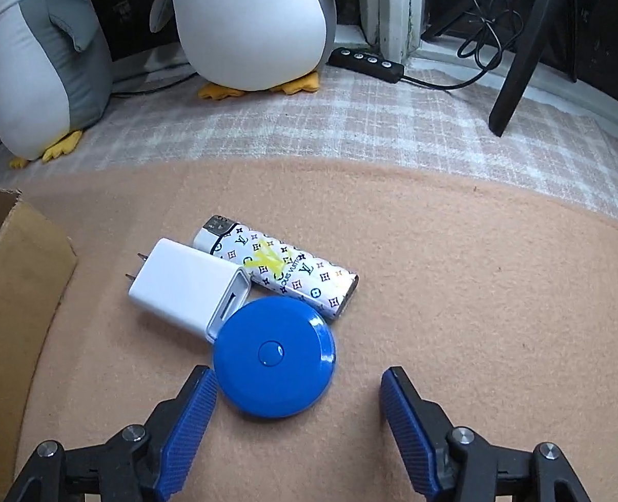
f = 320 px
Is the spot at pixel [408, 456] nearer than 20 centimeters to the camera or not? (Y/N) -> Y
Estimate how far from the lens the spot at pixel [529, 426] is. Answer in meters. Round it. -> 0.10 meters
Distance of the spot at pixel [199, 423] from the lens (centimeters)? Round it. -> 9 centimeters
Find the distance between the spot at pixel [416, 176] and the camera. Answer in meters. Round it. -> 0.18 meters
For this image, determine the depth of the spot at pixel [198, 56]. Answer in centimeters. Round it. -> 21 centimeters
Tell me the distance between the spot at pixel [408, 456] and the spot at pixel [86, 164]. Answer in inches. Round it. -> 13 inches
